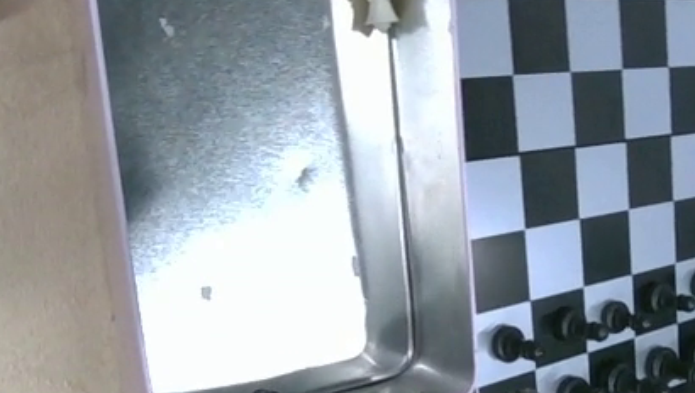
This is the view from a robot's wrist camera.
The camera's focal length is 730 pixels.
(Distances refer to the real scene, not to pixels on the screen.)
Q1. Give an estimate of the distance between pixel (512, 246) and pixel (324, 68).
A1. It comes to 107 mm.

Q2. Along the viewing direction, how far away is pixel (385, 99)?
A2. Depth: 292 mm.

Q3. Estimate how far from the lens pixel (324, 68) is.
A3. I'd estimate 282 mm.

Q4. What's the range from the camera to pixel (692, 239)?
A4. Somewhere near 354 mm.

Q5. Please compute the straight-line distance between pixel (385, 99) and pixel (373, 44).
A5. The distance is about 21 mm.

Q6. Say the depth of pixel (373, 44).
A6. About 289 mm from the camera.

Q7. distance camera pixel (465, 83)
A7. 294 mm or so.

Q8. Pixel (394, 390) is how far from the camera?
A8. Maybe 277 mm.

